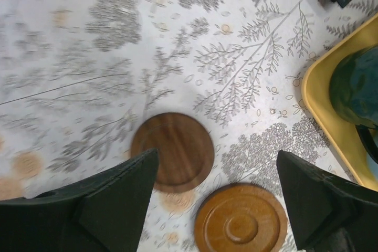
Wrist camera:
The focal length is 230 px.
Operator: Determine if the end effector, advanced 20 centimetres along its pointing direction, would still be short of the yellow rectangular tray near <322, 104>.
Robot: no
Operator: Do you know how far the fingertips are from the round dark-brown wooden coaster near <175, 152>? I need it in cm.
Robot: Looks like 10.5 centimetres.
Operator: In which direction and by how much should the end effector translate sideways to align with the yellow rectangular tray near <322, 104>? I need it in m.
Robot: For the yellow rectangular tray near <322, 104>: 0.117 metres to the right.
